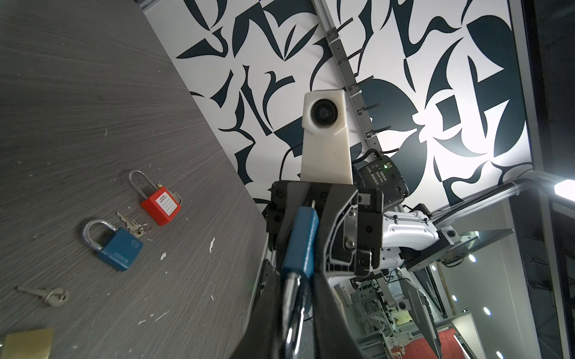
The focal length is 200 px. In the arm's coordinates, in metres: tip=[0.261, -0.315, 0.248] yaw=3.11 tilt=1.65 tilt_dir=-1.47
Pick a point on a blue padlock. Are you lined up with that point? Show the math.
Blue padlock: at (300, 239)
Spot straight below the gripper: below the image
Gap right in the image: about -0.016 m
Gap up in the image: about 0.004 m
Image right, in the arm's axes = (cos(yaw), sin(yaw)) = (cos(3.11), sin(3.11)) = (-1.000, 0.032)
Image up, in the arm's axes = (-sin(yaw), cos(yaw)) = (-0.032, -1.000)
Move = gap right * image right + gap up * image up = -0.016 * (-1.000, 0.032) + 0.004 * (-0.032, -1.000) = (0.016, -0.005) m
Target = tip + move = (0.261, -0.315) + (0.016, -0.005) = (0.277, -0.320) m
Distance to move = sqrt(0.016^2 + (-0.005)^2) = 0.017 m
Lined up (within 0.02 m)? 0.017 < 0.02, so yes
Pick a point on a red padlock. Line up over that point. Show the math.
Red padlock: at (162, 205)
Spot straight below the gripper: below the image
Gap right in the image: about -0.044 m
Gap up in the image: about 0.209 m
Image right, in the arm's axes = (cos(yaw), sin(yaw)) = (cos(3.11), sin(3.11)) = (-1.000, 0.032)
Image up, in the arm's axes = (-sin(yaw), cos(yaw)) = (-0.032, -1.000)
Move = gap right * image right + gap up * image up = -0.044 * (-1.000, 0.032) + 0.209 * (-0.032, -1.000) = (0.037, -0.210) m
Target = tip + move = (0.261, -0.315) + (0.037, -0.210) = (0.298, -0.525) m
Distance to move = sqrt(0.037^2 + (-0.210)^2) = 0.213 m
Already lined up (within 0.02 m)? 0.213 >= 0.02, so no
